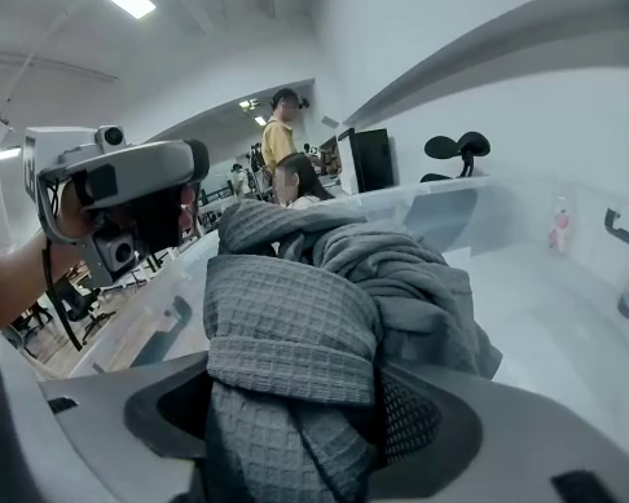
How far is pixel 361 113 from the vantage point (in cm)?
177.7

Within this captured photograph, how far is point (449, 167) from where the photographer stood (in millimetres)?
955

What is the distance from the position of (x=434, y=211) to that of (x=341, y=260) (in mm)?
240

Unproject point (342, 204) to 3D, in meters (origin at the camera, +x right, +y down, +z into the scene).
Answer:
(0.037, -0.063, 0.259)

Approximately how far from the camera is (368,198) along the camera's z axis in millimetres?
256

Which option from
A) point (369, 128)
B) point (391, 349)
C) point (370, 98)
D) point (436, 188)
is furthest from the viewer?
point (369, 128)

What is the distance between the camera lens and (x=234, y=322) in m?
0.06

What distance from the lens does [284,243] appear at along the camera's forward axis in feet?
0.32

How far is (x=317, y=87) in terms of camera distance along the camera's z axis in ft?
6.96

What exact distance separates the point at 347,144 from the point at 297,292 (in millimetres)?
1405

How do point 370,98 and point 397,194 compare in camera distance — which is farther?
point 370,98

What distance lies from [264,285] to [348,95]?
235.0 centimetres

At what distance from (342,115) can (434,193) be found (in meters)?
2.52

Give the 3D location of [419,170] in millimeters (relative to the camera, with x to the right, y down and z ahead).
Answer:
(747, -580, 1261)

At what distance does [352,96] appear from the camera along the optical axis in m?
1.64

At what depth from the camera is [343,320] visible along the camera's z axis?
0.07 meters

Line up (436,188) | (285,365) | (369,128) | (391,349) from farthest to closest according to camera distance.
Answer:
1. (369,128)
2. (436,188)
3. (391,349)
4. (285,365)

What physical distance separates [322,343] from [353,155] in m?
1.31

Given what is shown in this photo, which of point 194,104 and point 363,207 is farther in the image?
point 194,104

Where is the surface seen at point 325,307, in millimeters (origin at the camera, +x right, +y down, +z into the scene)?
(4, 20, 69)

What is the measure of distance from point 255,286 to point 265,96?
3242 millimetres

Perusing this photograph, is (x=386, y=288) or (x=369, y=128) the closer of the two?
(x=386, y=288)

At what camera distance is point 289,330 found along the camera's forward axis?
6.3 cm
